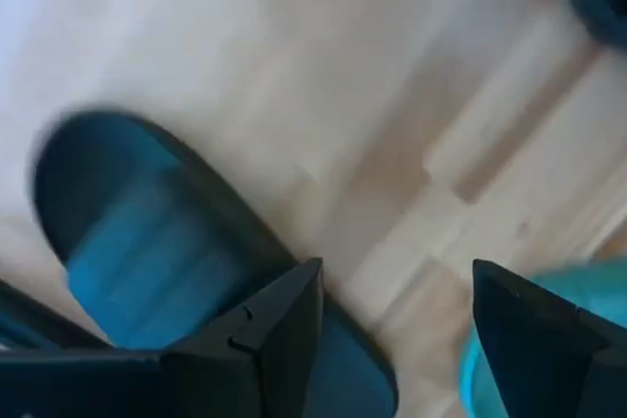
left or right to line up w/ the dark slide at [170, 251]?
Left
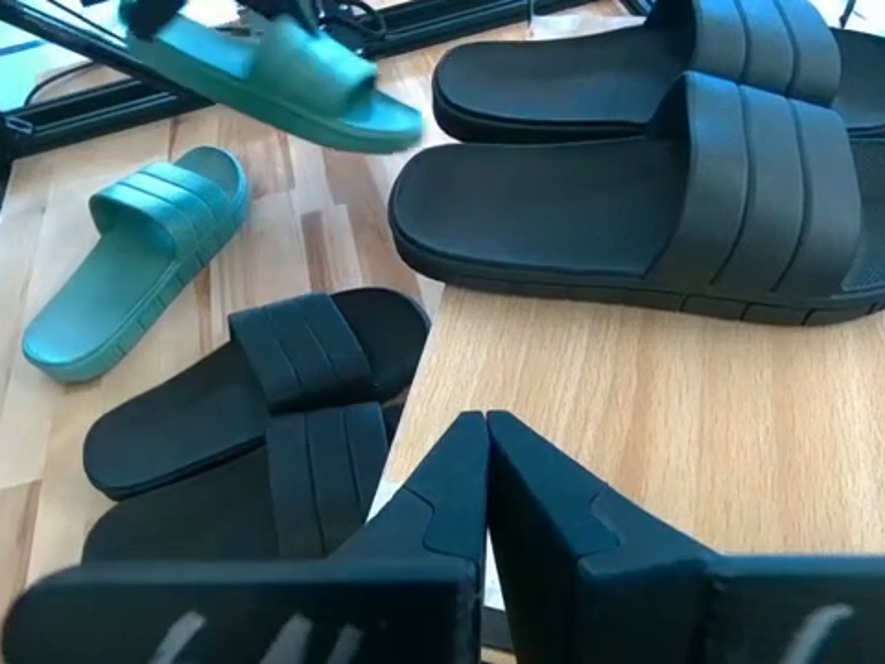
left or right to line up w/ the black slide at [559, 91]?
Right
